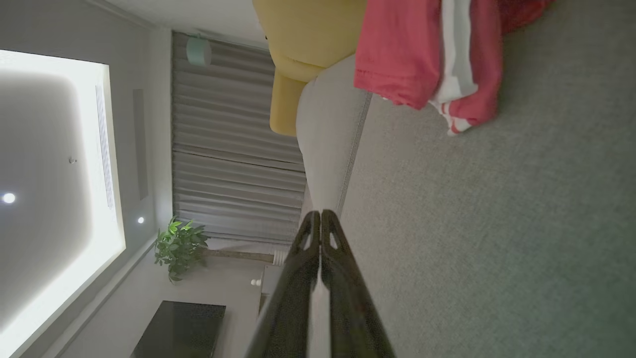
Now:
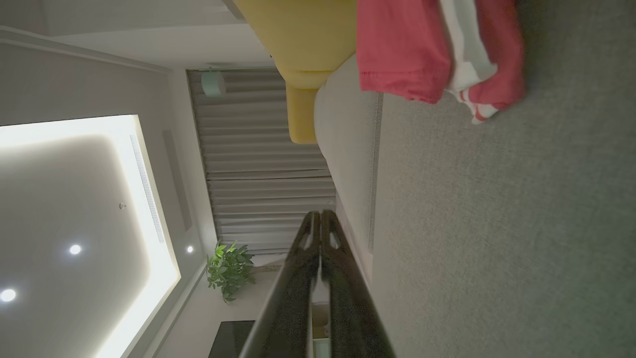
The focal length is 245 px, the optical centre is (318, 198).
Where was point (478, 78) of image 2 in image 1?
[460, 93]
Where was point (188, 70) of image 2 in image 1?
[174, 31]
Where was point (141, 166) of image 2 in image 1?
[102, 121]
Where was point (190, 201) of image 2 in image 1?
[150, 169]
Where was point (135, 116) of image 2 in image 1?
[106, 67]
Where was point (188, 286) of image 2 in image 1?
[132, 259]
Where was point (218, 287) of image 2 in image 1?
[166, 265]
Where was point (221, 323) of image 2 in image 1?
[163, 302]
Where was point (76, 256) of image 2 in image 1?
[10, 205]
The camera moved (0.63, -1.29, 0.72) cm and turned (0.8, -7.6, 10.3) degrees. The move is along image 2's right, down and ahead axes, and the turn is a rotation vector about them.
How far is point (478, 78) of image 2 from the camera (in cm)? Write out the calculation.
In image 1: (460, 93)
Lens distortion: small
With the camera's turn undone = (460, 93) rotated by (-0.8, 7.6, -10.3) degrees = (482, 60)
Disparity in y = 60 − 78 = -18 px
Pixels from centre = 60 − 198 = -138 px
Depth = (focal length × move down − pixels from centre × move ahead) ÷ disparity = (245 × (-1.29) − (-138) × 0.72) ÷ (-18) = (-316.05 − (-99.36)) ÷ (-18) = -216.69 ÷ (-18) = 12.0 cm
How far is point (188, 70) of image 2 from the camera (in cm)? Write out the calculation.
In image 1: (174, 31)
Lens distortion: small
With the camera's turn undone = (174, 31) rotated by (-0.8, 7.6, -10.3) degrees = (191, 71)
Disparity in x = 191 − 188 = 3 px, too small to triangulate
Depth ≈ 330.1 cm
